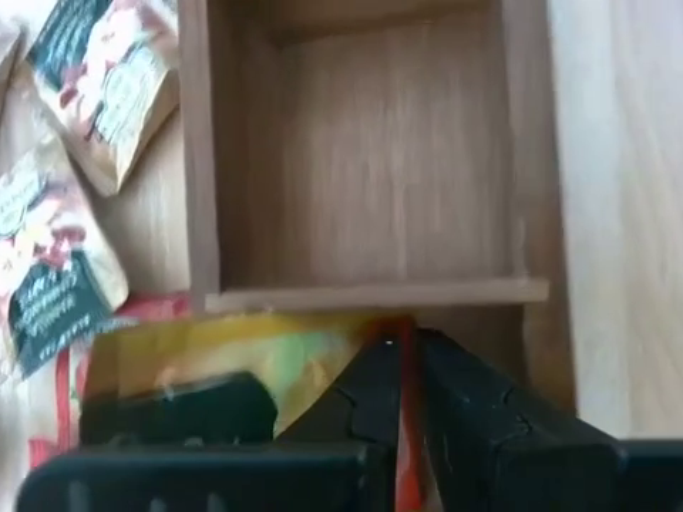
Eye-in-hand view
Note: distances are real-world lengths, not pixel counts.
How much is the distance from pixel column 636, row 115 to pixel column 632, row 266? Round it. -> Approximately 0.04 m
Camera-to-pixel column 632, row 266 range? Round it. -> Approximately 0.12 m
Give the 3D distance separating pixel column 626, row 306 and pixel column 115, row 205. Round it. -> Approximately 0.17 m
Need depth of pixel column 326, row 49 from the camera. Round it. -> Approximately 0.14 m
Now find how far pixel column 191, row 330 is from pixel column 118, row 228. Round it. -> Approximately 0.08 m
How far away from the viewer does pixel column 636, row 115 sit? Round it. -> Approximately 0.12 m
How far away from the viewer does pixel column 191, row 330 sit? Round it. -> Approximately 0.10 m
